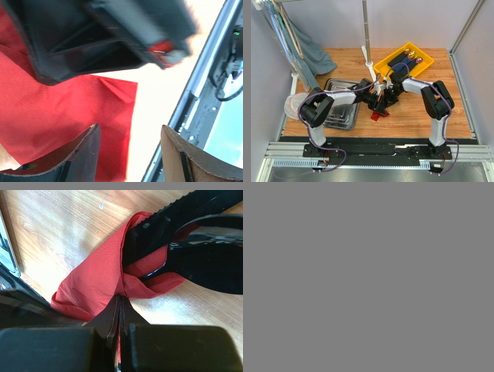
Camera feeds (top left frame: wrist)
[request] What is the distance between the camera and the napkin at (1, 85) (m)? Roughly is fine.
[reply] about 0.12 metres
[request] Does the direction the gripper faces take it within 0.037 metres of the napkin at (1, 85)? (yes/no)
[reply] no
